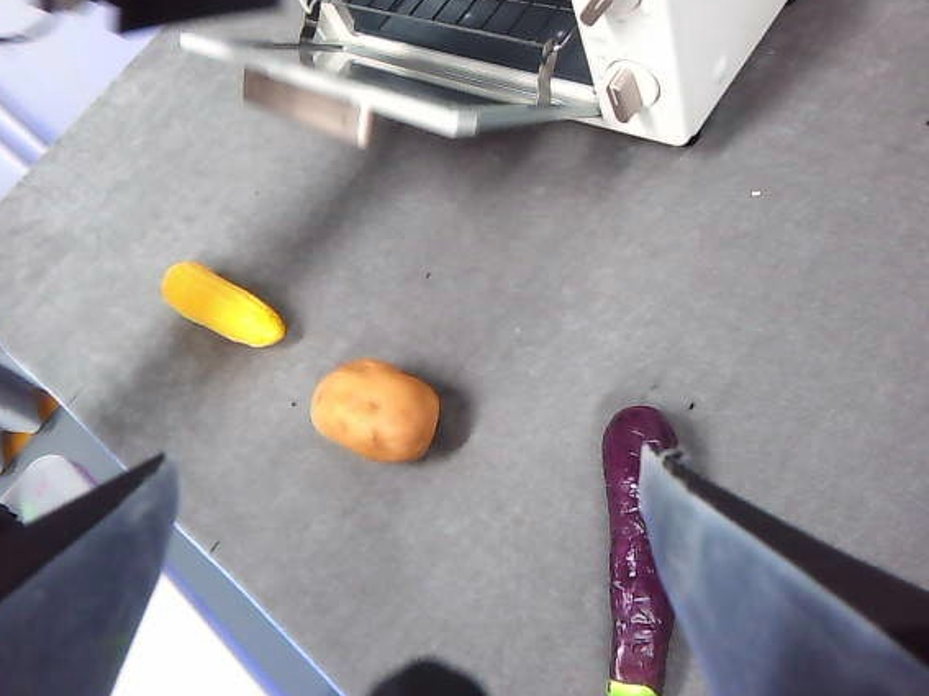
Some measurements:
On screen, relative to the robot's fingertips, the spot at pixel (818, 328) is higher.
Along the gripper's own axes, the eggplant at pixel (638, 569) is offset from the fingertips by 11.1 cm to the right, 17.4 cm down and 18.6 cm forward.
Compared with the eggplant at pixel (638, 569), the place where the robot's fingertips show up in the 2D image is higher.
